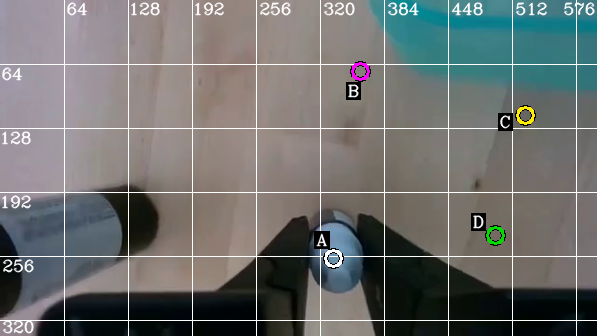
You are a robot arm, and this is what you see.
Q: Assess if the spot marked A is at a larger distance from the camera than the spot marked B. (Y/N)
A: N.
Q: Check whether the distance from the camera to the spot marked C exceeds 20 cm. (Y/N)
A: N.
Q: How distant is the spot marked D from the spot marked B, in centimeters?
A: Roughly 8.0 cm.
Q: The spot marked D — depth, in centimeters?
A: Somewhere near 11.2 cm.
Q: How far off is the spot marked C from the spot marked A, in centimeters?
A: About 8.7 cm, straight-line.
